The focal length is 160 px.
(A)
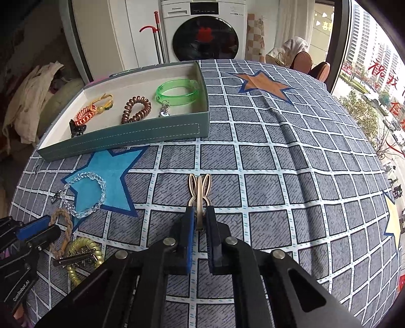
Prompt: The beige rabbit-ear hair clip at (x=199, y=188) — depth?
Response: Looks like 6 in.

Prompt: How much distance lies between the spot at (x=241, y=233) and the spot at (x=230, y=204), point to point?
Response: Somewhere around 1 in.

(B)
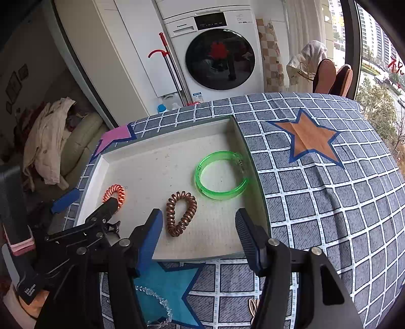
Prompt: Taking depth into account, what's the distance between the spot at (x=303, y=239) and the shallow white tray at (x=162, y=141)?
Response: 11 in

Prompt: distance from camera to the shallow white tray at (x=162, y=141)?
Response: About 11 in.

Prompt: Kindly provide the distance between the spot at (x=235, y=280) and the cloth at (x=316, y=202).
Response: That's roughly 5 in.

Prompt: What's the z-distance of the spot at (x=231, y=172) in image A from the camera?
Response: Approximately 6 in.

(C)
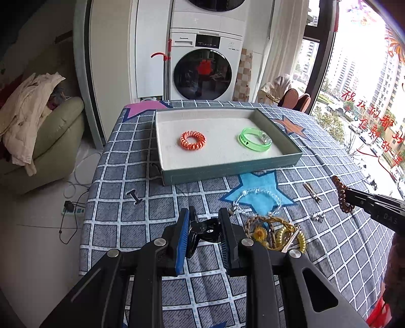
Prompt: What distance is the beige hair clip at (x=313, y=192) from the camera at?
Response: I'd say 10 in.

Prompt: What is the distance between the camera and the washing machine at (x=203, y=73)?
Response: The washing machine at (x=203, y=73) sits about 43 in away.

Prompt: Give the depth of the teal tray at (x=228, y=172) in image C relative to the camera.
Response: Maybe 10 in.

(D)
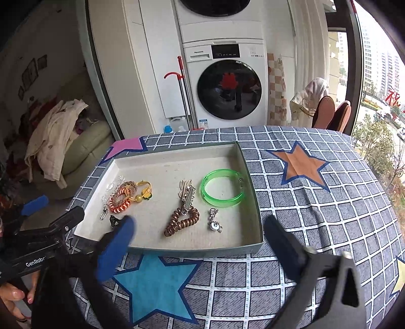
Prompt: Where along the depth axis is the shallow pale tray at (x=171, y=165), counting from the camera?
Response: I'd say 13 in.

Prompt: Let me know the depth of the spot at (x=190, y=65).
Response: Roughly 37 in from the viewpoint.

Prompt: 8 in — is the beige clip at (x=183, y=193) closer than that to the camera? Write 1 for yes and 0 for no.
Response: 0

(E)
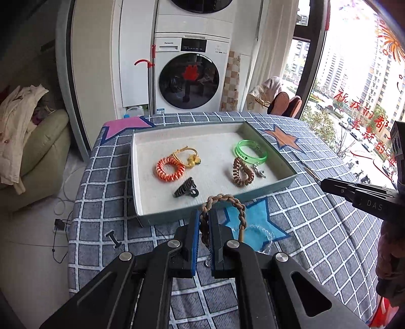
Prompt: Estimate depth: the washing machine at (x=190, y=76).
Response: The camera is 42 in from the washing machine at (x=190, y=76).

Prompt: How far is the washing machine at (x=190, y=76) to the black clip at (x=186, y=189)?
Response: It's about 45 in.

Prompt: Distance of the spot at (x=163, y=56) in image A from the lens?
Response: The camera is 31 in from the spot at (x=163, y=56) in image A.

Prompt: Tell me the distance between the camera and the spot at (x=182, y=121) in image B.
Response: Maybe 13 in.

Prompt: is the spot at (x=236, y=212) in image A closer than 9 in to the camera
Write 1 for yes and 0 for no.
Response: 1

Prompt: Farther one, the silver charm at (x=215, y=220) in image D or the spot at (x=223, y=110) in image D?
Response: Probably the spot at (x=223, y=110) in image D.

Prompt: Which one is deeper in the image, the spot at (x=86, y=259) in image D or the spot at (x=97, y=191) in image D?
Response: It's the spot at (x=97, y=191) in image D.

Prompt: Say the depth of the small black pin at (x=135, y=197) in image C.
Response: The depth is 9 in.

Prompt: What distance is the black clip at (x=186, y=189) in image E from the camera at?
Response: Its depth is about 9 in.

